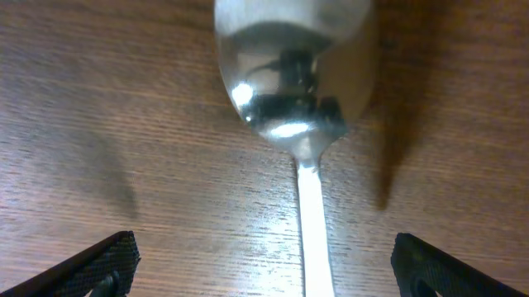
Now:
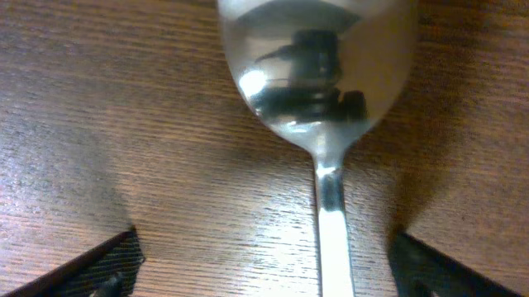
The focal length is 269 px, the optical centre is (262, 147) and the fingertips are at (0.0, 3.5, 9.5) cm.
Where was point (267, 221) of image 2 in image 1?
[257, 213]
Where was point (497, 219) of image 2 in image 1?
[453, 211]
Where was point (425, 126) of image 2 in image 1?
[391, 132]
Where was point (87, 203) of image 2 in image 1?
[95, 199]
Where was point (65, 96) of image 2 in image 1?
[78, 105]
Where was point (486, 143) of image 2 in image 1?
[442, 147]
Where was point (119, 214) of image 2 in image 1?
[124, 209]
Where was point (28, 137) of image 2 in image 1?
[43, 140]
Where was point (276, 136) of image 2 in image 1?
[263, 139]
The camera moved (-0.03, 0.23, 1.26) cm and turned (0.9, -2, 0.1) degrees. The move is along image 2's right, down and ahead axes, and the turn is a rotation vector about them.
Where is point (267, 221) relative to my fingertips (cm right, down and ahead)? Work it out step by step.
In image 1: (257, 213)
Lens distortion: small
With the camera's turn undone = (257, 213) rotated by (-0.9, 2, -0.1) degrees = (267, 217)
Disparity in y = 217 − 221 = -4 px, too small to triangulate
Estimated depth ≈ 9.4 cm
Right of the camera = (x − centre x) × depth / focal length = (267 − 262) × 9.4 / 269 = 0.2 cm
Down from the camera = (y − centre y) × depth / focal length = (221 − 147) × 9.4 / 269 = 2.6 cm
From the fingertips = (right, down, depth) − fingertips = (0.2, 2.6, 9.4) − (0.0, 3.5, 9.5) = (0.2, -0.9, -0.1) cm
Between the fingers? yes
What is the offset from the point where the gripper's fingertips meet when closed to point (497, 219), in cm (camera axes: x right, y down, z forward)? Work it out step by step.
In image 1: (453, 211)
Lens distortion: small
With the camera's turn undone = (453, 211) rotated by (-0.9, 2, -0.1) degrees = (468, 217)
Disparity in x = 468 − 497 = -29 px
Pixels from centre = 468 − 262 = 206 px
Depth = (focal length × move right − pixels from centre × move ahead) / disparity = (269 × (-0.03) − 206 × 1.26) / (-29) = (-8.07 − 259.56) / (-29) = -267.63 / (-29) = 9.2 cm
Right of the camera = (x − centre x) × depth / focal length = (497 − 262) × 9.2 / 269 = 8.0 cm
Down from the camera = (y − centre y) × depth / focal length = (219 − 147) × 9.2 / 269 = 2.5 cm
From the fingertips = (right, down, depth) − fingertips = (8.0, 2.5, 9.2) − (0.0, 3.5, 9.5) = (8.0, -1.0, -0.3) cm
Between the fingers? no
